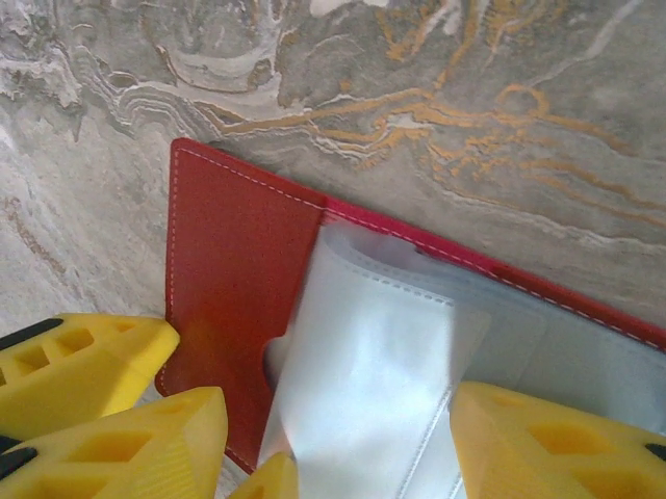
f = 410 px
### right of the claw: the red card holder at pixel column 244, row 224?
no

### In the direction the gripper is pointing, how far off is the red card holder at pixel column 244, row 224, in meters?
0.044 meters or so.

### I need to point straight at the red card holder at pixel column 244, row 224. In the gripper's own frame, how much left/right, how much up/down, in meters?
It's 0.028 meters to the left and 0.027 meters up.

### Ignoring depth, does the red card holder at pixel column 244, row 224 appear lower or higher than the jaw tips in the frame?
In the frame, the red card holder at pixel column 244, row 224 appears higher than the jaw tips.

